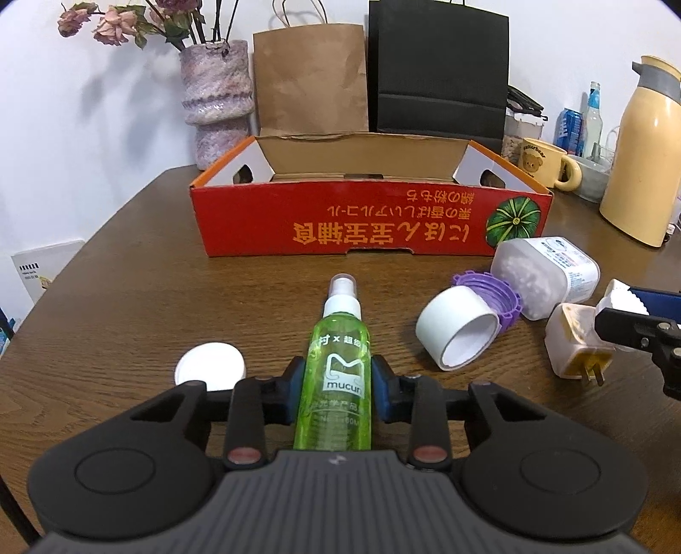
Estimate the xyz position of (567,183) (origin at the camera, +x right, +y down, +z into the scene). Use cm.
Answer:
(42.2, -18.7, 45.4)

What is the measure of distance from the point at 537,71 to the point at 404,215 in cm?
66.5

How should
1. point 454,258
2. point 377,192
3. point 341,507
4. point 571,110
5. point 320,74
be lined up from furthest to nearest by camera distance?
point 571,110
point 320,74
point 454,258
point 377,192
point 341,507

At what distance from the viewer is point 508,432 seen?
0.202ft

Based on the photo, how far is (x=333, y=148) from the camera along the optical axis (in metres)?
0.433

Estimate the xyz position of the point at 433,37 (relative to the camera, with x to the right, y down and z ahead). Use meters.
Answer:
(0.163, -0.423, 0.406)

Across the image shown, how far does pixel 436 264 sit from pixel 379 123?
1.139 feet

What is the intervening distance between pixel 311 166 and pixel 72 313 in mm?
371

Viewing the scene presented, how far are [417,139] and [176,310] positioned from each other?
38.8 centimetres

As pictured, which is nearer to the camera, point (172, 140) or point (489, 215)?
point (489, 215)

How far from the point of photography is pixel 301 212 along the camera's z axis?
253 mm

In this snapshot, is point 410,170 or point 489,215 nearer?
point 489,215

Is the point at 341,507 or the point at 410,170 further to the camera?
the point at 410,170

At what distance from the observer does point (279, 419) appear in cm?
9.7

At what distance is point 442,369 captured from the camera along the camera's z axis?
179 mm

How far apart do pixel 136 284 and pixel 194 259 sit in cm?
6.2

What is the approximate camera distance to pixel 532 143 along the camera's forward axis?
468 millimetres

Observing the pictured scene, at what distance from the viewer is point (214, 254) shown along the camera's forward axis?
0.280 m

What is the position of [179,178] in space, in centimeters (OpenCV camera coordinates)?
(-29.0, -19.3, 50.7)

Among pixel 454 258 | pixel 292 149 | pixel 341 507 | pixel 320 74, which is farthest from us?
pixel 320 74

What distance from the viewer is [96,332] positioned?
0.200 meters

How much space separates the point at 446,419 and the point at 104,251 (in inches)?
15.46

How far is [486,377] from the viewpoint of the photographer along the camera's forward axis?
172mm
